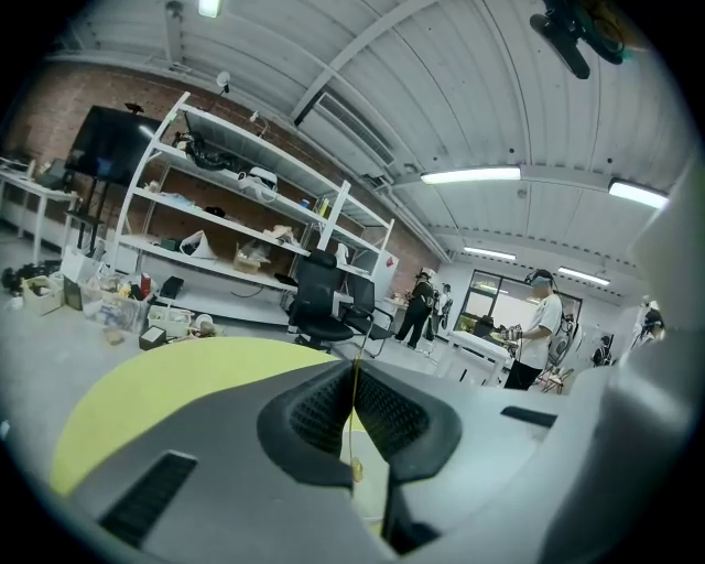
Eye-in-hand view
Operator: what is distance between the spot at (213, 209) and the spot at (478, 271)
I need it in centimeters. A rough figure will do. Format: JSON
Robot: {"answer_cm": 741}
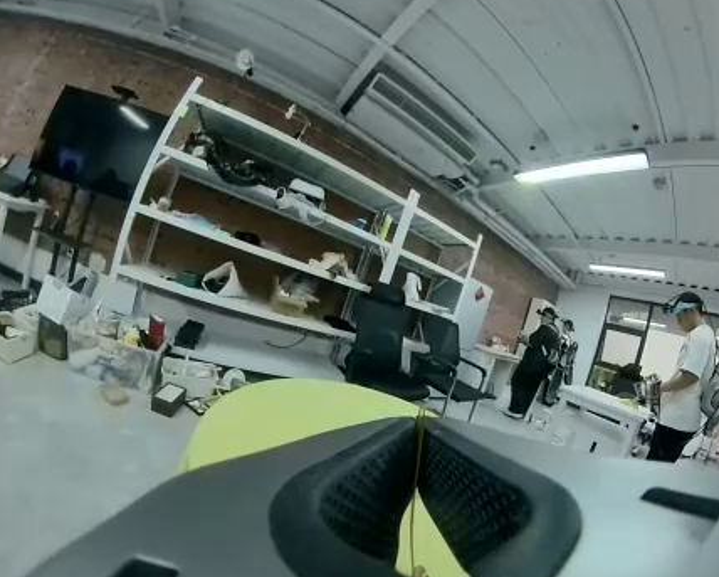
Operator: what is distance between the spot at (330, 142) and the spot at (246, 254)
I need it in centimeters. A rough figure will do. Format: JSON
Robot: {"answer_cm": 155}
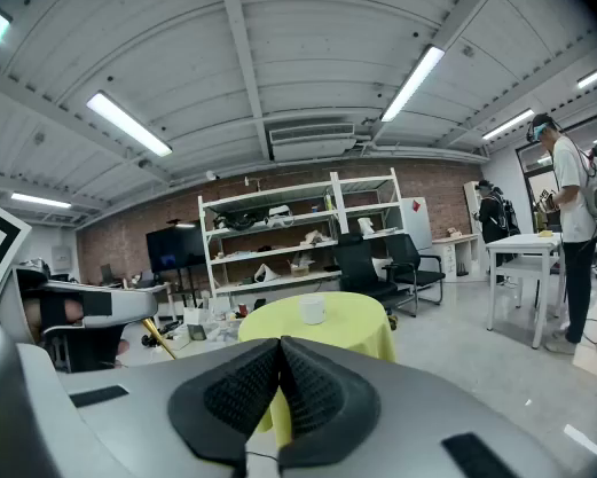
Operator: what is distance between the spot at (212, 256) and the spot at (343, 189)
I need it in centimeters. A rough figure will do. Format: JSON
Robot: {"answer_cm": 274}
